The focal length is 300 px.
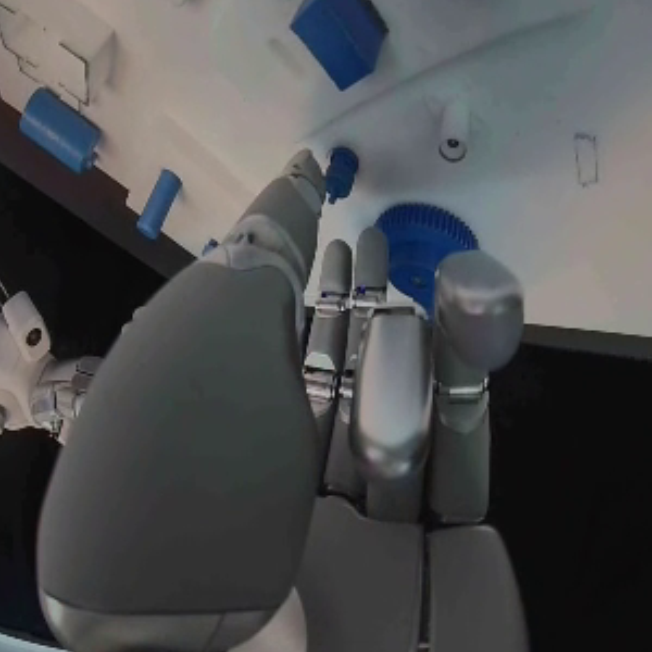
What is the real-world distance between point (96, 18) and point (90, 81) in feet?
0.088

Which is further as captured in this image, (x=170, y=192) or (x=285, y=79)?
(x=170, y=192)

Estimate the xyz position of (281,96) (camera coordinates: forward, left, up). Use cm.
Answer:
(10.2, 1.5, 7.2)

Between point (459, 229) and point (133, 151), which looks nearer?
point (459, 229)

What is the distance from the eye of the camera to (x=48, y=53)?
80mm

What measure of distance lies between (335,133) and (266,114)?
0.031 meters

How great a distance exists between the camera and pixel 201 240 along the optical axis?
0.844 feet

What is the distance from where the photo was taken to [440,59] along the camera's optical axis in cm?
7.2

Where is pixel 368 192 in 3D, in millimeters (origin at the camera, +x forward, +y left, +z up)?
(147, -23, 54)

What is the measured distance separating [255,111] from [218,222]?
10.6 centimetres

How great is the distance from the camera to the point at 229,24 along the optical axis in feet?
0.261

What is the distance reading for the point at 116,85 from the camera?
12.2 cm

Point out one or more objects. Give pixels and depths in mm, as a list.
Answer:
- blue toothed gear disc [431,248]: 143 mm

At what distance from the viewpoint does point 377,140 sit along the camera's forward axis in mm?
117

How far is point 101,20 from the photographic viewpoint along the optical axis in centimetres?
8.3

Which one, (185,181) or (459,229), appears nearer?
(459,229)

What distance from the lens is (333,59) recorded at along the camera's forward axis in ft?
0.220

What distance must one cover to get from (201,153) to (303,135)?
0.261 feet
